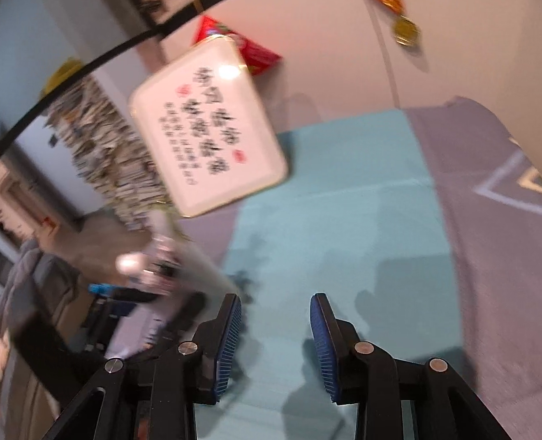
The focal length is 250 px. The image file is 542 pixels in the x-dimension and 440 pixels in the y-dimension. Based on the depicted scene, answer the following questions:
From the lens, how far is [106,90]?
0.607 meters

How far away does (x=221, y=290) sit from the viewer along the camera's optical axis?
22.9cm

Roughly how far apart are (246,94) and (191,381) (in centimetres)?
33.3

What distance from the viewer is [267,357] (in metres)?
0.201

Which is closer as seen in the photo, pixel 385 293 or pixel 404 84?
pixel 385 293

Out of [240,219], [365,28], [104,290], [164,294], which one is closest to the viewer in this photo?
[104,290]

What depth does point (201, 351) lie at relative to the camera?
74 mm

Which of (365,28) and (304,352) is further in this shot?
(365,28)

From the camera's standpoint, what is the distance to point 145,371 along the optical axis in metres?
0.065

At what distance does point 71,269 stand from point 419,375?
162.9 centimetres

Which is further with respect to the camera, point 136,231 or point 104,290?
point 136,231

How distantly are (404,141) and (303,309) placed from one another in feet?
0.863

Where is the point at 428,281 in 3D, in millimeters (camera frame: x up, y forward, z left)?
(-51, 182, -135)

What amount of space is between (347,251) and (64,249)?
358.2 centimetres

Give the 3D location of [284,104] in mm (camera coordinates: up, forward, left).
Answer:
(298, 605, -34)

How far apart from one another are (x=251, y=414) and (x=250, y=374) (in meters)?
0.038

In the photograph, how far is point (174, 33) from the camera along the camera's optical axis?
49.4cm

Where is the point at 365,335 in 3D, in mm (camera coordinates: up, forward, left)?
(-93, 179, -76)

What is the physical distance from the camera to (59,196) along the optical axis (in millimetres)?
2492

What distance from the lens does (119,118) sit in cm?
81.2

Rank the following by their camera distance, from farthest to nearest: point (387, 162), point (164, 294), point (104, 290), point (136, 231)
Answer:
point (136, 231)
point (387, 162)
point (164, 294)
point (104, 290)

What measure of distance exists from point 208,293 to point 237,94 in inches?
10.17

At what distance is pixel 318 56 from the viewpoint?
1.567ft
